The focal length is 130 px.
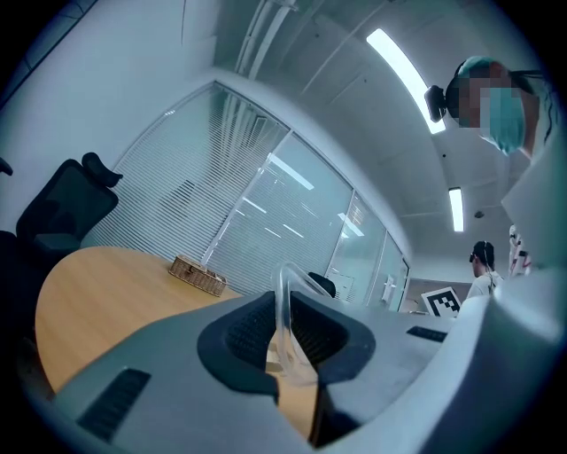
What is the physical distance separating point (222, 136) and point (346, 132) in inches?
76.65

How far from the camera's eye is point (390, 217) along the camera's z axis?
7.330 ft

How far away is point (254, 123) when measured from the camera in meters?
1.151

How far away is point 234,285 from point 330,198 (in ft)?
4.332

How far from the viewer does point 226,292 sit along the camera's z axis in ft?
2.617

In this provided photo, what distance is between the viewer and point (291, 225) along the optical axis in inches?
48.49

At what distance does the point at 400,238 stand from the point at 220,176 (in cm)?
356.1

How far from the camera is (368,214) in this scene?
184.9 centimetres

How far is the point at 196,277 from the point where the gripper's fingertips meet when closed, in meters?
0.716

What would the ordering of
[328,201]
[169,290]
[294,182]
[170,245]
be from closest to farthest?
1. [169,290]
2. [170,245]
3. [294,182]
4. [328,201]

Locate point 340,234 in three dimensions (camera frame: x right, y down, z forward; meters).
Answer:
(0.684, 0.091, 1.507)

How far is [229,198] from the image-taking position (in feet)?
3.321

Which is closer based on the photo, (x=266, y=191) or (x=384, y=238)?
(x=266, y=191)

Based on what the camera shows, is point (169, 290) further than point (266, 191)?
No

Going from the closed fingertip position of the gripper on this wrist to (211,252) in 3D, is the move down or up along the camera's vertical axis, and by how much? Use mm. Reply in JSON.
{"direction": "down", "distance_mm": 134}

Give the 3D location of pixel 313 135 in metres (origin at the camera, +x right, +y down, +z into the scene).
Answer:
(0.384, -1.156, 1.474)

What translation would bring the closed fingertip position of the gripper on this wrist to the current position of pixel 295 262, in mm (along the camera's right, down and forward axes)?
(110, 275, 1108)

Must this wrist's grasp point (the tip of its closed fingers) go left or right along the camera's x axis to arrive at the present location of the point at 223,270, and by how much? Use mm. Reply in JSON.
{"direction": "left", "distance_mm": 458}

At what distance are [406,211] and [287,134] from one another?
340.7 centimetres

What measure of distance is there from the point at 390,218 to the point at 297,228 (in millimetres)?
2223

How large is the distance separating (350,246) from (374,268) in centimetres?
77.6

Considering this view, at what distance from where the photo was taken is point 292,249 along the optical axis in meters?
1.216

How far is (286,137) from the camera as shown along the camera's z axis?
1275 mm

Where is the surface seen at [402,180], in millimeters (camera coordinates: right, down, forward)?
(2635, -1022, 2274)

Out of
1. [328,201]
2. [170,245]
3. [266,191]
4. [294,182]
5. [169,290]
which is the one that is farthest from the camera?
[328,201]

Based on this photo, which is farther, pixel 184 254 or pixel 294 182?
pixel 294 182

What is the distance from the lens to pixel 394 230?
2.299m
